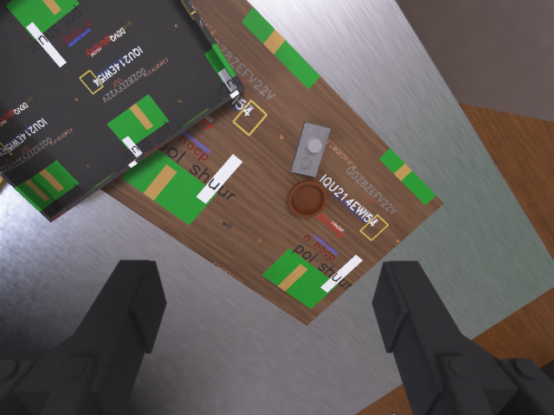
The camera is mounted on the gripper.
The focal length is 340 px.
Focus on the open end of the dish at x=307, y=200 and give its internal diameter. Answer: 4.6 centimeters
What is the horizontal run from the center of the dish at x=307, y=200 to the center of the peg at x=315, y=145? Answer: 7.7 centimeters
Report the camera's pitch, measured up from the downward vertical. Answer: 24 deg
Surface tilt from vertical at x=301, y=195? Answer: 90 deg
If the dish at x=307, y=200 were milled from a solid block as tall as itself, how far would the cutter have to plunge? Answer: 1.2 centimeters
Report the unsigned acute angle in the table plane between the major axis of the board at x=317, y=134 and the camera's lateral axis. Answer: 75 deg
